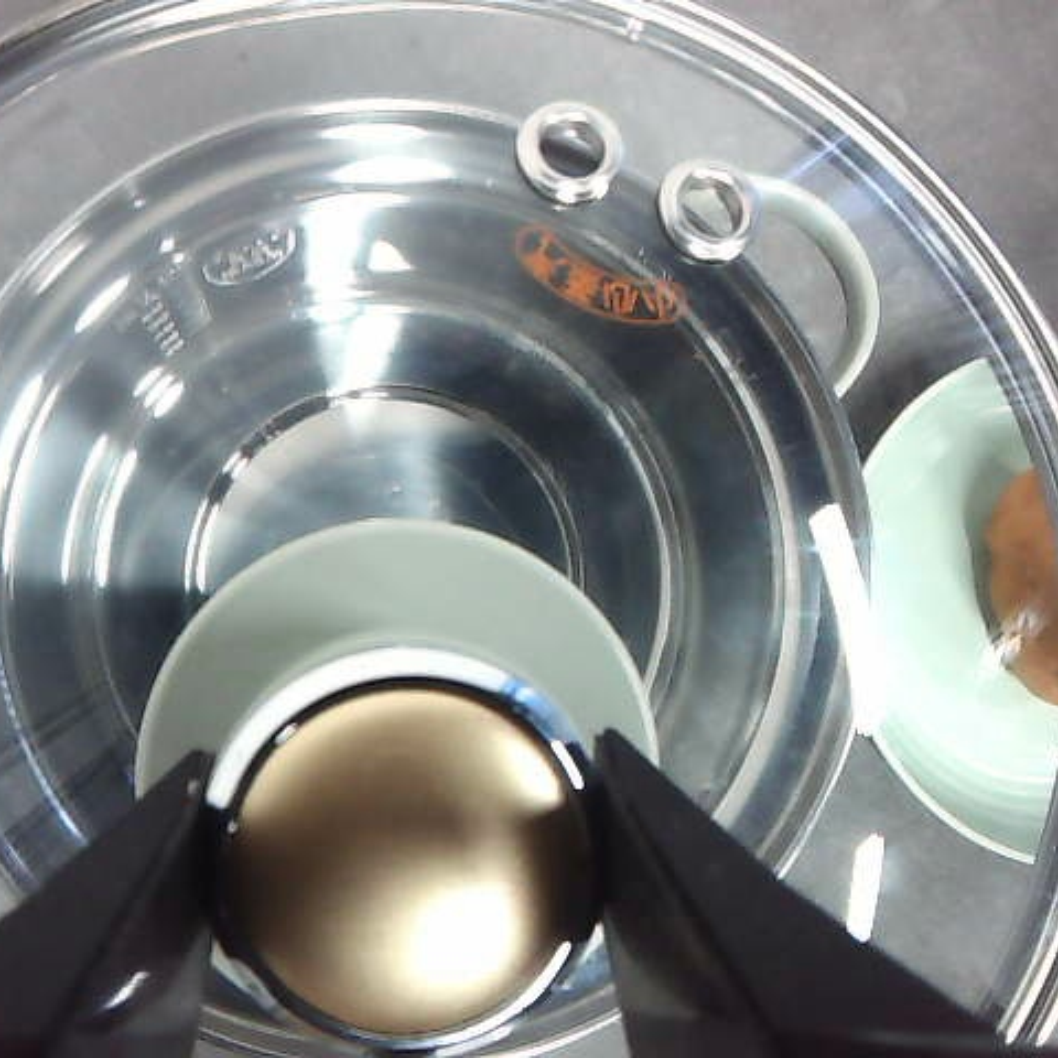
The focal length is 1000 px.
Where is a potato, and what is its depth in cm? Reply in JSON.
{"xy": [1028, 578], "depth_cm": 38.5}
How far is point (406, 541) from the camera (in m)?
0.130
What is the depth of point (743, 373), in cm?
24.9
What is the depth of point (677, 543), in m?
0.294
